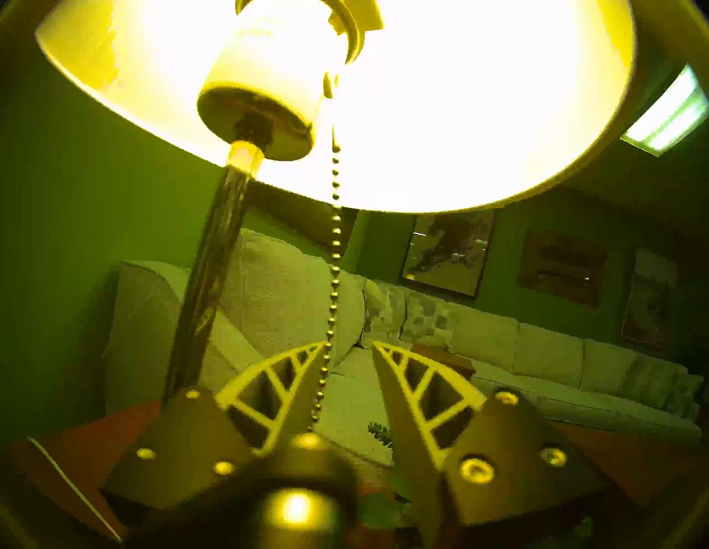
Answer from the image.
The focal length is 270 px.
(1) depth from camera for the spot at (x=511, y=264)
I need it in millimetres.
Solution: About 2496 mm.
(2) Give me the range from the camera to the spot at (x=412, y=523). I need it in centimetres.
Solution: About 19.7 cm from the camera.
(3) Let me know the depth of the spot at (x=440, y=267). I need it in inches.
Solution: 103.8 in or so.
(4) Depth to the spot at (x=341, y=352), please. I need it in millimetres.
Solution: 1322 mm, roughly.
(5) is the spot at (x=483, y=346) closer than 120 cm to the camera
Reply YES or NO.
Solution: NO
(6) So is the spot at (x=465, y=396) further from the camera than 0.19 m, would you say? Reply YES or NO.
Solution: NO
